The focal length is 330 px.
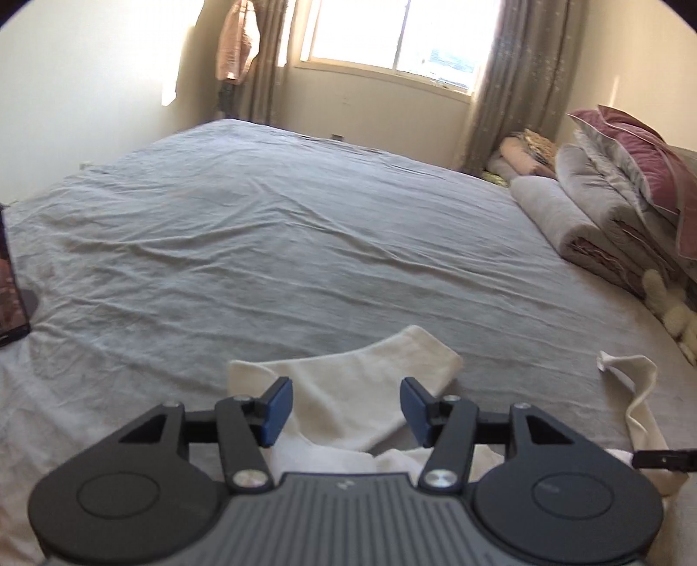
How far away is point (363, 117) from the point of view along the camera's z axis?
2.181 meters

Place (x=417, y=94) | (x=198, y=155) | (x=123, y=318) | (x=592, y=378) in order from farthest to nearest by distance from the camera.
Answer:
(x=417, y=94) > (x=198, y=155) > (x=592, y=378) > (x=123, y=318)

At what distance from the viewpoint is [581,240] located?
0.716 m

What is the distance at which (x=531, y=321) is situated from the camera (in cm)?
45.4

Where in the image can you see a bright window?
[401,34]

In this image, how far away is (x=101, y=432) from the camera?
18.7cm

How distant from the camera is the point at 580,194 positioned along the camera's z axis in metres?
0.791

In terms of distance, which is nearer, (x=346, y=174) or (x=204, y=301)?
(x=204, y=301)

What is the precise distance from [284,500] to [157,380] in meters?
0.247

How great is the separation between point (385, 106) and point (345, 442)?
8.197 ft

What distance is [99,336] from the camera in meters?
0.265

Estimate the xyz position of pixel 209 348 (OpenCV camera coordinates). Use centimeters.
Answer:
(-13.1, 4.0, 29.2)

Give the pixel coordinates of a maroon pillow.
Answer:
[641, 147]

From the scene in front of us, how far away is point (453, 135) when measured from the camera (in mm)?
2152

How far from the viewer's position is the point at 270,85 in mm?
1978

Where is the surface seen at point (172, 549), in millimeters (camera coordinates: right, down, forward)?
(-29, 40, 37)

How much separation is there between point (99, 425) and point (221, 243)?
32.1cm

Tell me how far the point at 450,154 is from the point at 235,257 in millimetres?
2331

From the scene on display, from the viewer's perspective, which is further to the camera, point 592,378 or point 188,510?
point 592,378
